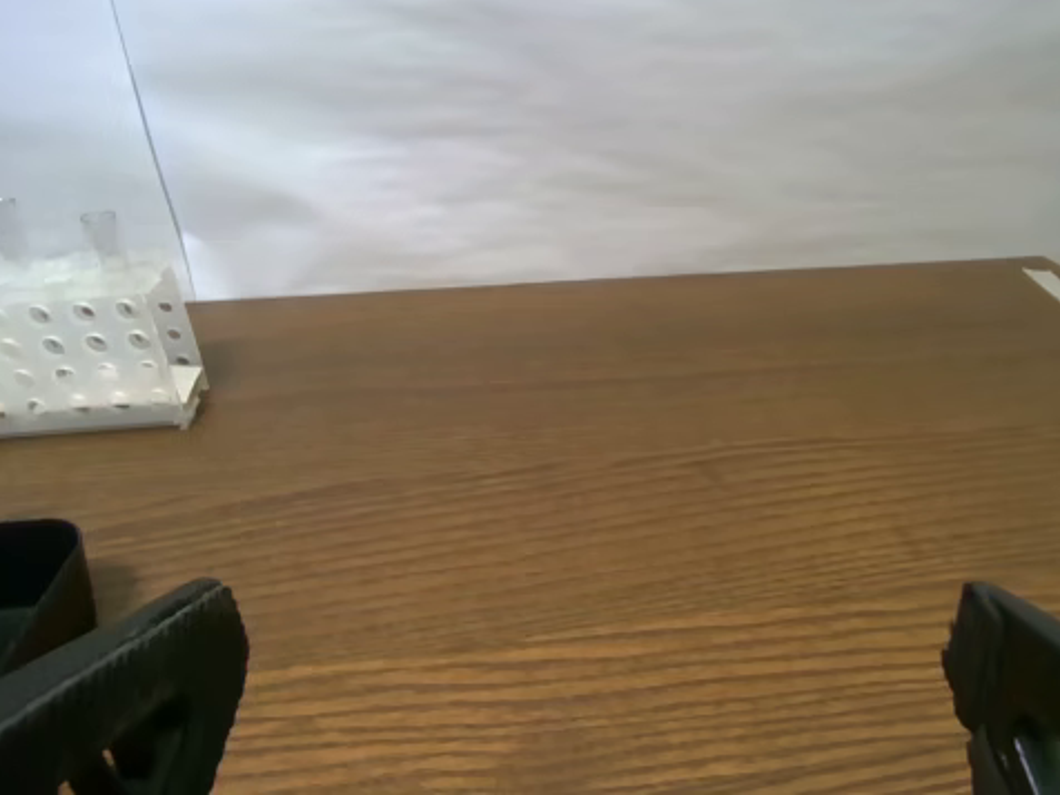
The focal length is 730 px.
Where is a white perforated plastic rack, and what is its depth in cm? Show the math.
Pixel: (45, 346)
Edge pixels: (37, 261), (45, 432)
Size in pixels = sqrt((45 - 37)^2 + (432 - 261)^2) = 171 px
True size ≈ 9.9 cm
Distance = focal length * true size / size in pixels = 730 * 9.9 / 171 = 42.3 cm
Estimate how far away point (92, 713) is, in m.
0.07
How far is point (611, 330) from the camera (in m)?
0.56
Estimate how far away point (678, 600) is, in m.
0.33
